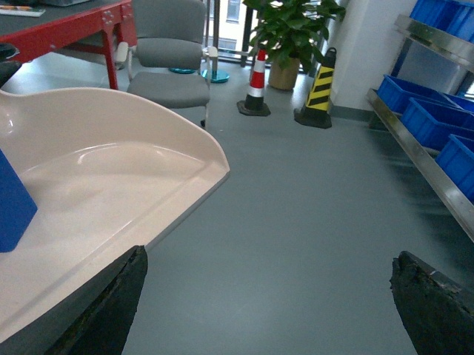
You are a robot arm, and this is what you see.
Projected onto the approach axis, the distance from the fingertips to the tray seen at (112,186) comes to 6.0 in.
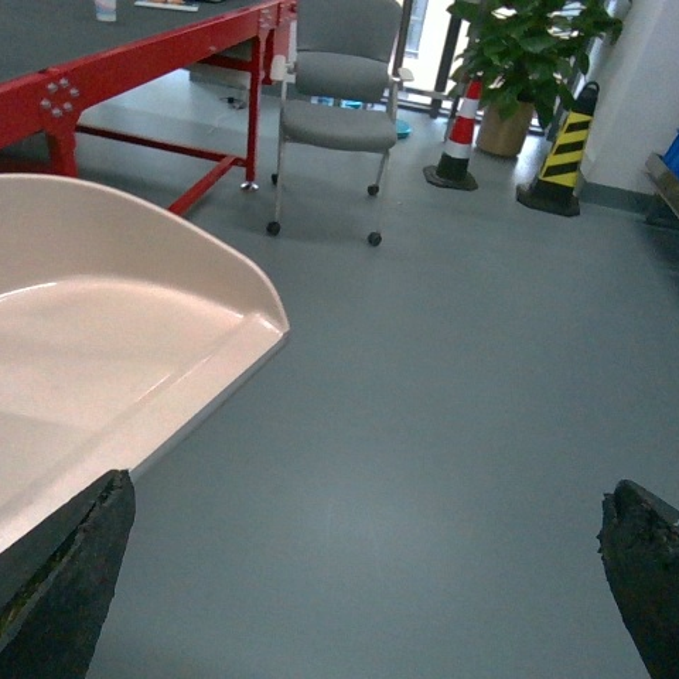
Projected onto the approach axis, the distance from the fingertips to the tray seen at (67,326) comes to 7.0 in.
